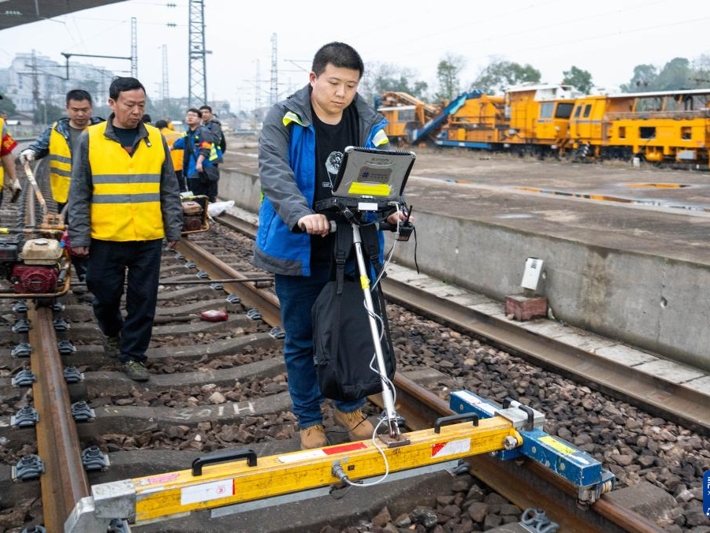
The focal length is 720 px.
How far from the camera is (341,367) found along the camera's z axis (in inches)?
134

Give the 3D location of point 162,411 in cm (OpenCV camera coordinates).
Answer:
(-120, 91, 455)

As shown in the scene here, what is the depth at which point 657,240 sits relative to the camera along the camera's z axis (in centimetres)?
741

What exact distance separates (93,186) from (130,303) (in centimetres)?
87

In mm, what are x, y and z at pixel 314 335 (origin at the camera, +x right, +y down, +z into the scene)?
(-193, 331, 3482)

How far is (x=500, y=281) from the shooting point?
25.5 ft

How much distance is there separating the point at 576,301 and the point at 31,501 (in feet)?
16.2

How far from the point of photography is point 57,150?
709 centimetres

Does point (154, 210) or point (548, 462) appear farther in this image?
point (154, 210)

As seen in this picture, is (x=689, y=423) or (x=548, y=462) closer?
(x=548, y=462)

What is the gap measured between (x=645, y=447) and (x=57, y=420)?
338cm

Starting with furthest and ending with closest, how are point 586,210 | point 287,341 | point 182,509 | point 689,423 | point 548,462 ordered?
point 586,210 > point 689,423 > point 287,341 > point 548,462 > point 182,509

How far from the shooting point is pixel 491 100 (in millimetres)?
34464

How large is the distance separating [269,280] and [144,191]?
250 centimetres

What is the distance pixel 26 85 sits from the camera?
239 ft

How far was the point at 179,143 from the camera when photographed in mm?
13397

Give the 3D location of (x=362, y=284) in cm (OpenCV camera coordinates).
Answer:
(3, 8, 335)

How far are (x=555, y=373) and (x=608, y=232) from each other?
2880 millimetres

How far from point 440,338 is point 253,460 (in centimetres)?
385

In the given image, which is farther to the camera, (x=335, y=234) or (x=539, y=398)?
(x=539, y=398)

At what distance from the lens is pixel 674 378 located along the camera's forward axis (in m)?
5.30

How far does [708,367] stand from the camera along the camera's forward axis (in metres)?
5.42

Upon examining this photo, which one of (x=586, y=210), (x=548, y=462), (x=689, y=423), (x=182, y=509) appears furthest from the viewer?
(x=586, y=210)
